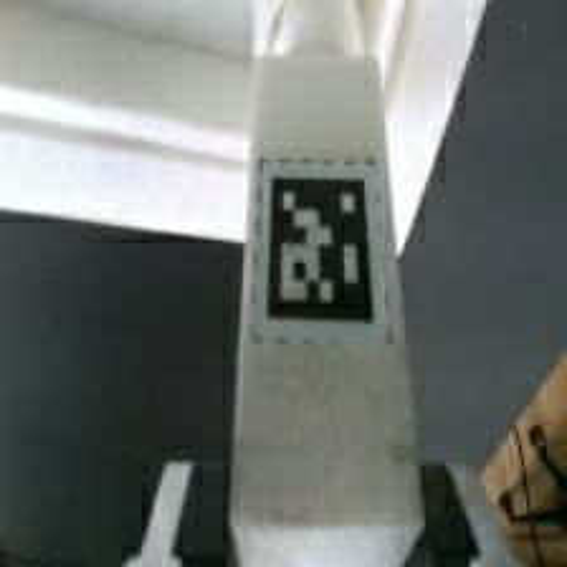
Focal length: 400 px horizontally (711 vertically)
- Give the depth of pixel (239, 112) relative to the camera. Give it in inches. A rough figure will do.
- 5in
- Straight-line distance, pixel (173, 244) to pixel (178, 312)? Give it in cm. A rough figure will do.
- 3cm
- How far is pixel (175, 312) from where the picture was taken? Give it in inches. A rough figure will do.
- 8in
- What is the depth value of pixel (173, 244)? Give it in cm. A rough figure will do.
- 19cm
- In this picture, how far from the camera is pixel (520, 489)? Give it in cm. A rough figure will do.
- 183cm
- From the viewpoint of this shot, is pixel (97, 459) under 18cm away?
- No
